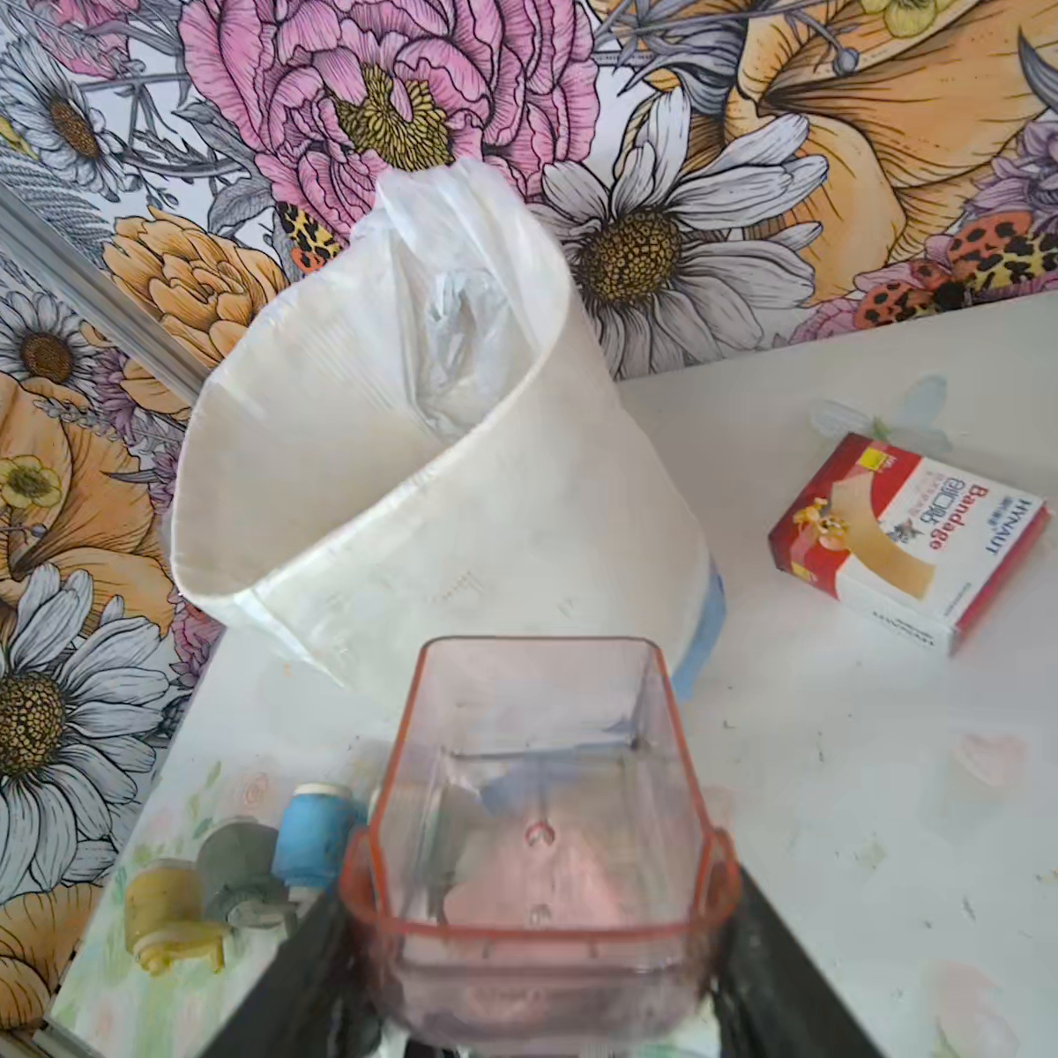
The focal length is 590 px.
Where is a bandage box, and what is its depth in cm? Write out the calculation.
Position in the image: (907, 534)
Edges: (864, 612), (943, 463)
Size in the image = √((943 - 864)² + (612 - 463)²) = 169 px
Physical size ≈ 11.2 cm
Distance from the camera = focal length · physical size / size in the image = 590 · 11.2 / 169 = 39.1 cm
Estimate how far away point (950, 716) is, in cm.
37.8
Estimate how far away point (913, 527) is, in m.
0.402
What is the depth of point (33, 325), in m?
0.679
